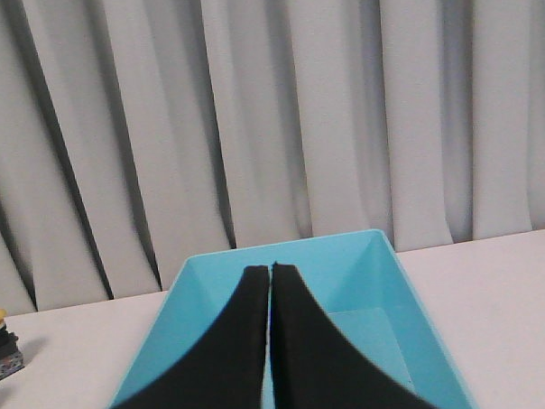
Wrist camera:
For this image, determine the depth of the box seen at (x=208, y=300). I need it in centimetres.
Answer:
55.4 centimetres
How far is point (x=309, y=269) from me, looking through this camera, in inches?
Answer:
21.6 inches
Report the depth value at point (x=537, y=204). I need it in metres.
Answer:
0.688 metres
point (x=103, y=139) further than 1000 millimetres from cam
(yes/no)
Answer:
No
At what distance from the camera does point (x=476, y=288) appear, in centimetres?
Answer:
56.9 centimetres
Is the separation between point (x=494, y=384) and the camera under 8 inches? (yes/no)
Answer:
No
